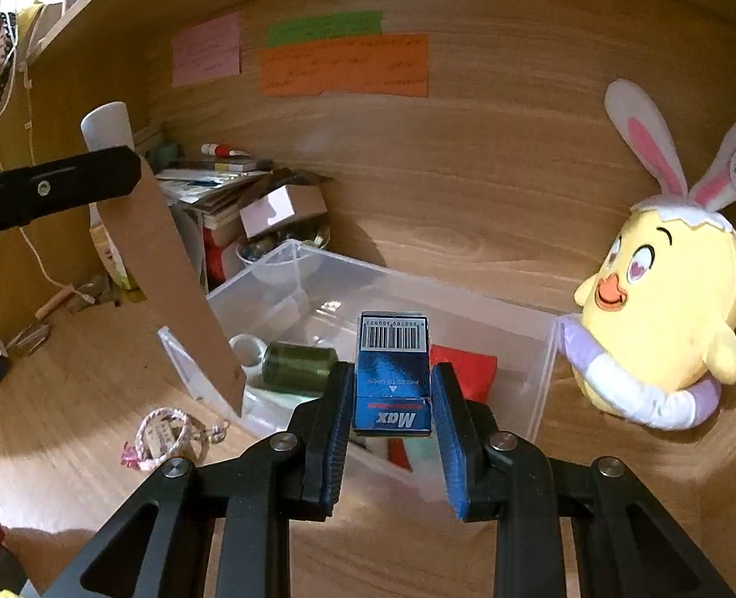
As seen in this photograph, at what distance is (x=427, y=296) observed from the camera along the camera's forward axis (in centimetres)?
29.2

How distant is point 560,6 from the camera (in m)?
0.195

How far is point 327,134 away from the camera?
368mm

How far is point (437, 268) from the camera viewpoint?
0.401m

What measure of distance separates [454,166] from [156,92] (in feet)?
1.593

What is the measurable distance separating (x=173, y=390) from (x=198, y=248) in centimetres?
16.9

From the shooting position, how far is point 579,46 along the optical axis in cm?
21.0

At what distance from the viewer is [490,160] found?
310 mm

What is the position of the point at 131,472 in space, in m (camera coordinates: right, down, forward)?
(-0.192, 0.140, 0.217)

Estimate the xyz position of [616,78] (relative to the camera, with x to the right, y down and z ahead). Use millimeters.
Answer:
(212, -190, 210)

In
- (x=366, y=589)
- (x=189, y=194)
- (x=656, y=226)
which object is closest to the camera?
(x=366, y=589)

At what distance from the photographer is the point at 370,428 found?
117mm

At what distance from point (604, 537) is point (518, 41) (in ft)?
1.121

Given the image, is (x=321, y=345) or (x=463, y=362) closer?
(x=463, y=362)

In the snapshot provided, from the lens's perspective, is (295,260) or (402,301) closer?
(402,301)

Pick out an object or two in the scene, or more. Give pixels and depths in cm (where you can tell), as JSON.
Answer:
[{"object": "plush chick", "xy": [662, 307], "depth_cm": 17.3}, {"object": "desk", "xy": [685, 528]}, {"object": "bracelet", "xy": [163, 438]}, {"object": "small blue box", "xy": [394, 374], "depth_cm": 12.7}, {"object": "green roll", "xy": [297, 368], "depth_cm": 26.3}, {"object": "clear plastic bin", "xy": [535, 365]}]

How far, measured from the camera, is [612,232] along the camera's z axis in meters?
0.287

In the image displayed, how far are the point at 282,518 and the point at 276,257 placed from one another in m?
0.289
